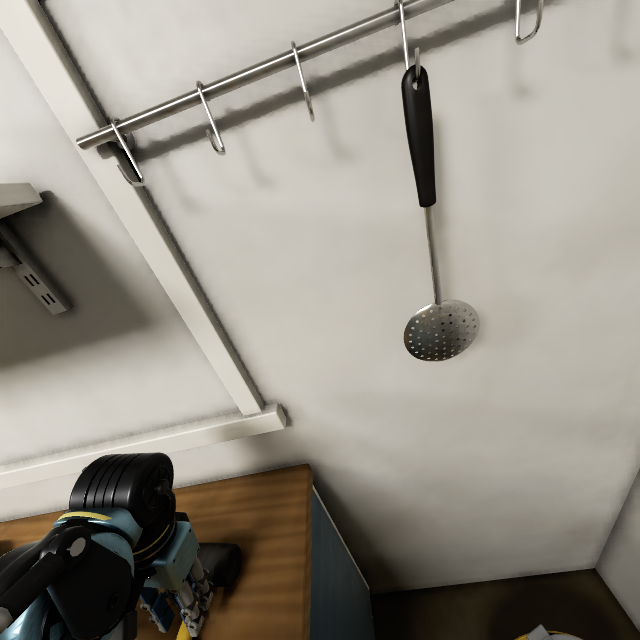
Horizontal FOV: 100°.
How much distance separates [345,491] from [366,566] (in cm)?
45.5

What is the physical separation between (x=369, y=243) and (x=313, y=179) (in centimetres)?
11.3

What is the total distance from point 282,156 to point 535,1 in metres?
0.29

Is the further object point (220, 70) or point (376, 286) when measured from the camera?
point (376, 286)

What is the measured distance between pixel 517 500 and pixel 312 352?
719mm

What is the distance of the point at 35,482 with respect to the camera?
0.66 meters

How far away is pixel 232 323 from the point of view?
44.5 centimetres

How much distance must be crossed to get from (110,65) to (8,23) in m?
0.08

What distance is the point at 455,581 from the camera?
37.97 inches

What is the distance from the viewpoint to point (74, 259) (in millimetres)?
392

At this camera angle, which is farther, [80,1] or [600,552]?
[600,552]

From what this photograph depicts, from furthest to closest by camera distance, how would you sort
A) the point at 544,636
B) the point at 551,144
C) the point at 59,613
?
the point at 544,636 → the point at 551,144 → the point at 59,613

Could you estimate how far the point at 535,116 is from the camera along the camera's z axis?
0.31 meters

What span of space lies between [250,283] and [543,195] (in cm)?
42.0

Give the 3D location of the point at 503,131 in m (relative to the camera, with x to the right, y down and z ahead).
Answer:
(0.219, -0.225, 0.320)

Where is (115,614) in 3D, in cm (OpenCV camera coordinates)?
(-17.1, 24.6, 22.4)

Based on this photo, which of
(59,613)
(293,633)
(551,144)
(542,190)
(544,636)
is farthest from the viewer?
(544,636)

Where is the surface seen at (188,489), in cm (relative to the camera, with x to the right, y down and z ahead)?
(-32.1, 41.4, 65.5)

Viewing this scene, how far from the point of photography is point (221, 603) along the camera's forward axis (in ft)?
1.47

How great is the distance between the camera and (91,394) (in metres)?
0.52

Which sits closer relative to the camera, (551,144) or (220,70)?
(220,70)

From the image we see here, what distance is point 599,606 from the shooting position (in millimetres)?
848

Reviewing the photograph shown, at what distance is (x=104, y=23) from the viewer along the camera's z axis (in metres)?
0.27
